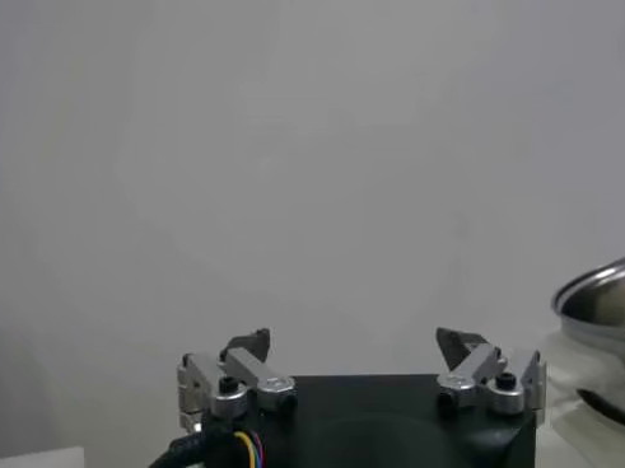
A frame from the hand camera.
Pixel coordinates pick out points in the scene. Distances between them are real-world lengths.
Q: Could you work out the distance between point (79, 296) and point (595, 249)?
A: 0.81 meters.
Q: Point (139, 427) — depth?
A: 0.67 meters.
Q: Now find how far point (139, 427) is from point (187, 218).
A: 0.34 meters.
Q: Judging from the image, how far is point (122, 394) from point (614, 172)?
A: 0.84 meters.
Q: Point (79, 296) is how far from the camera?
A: 0.68 meters.
